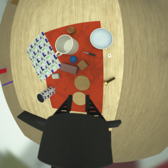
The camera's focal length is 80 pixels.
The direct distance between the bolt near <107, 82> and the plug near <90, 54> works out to 0.164 meters.
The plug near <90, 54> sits 0.373 meters from the camera.
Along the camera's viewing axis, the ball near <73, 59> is 0.371 meters out.
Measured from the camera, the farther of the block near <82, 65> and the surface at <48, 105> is the surface at <48, 105>.
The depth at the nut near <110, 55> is 0.355 meters.
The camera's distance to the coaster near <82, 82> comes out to 0.436 meters.
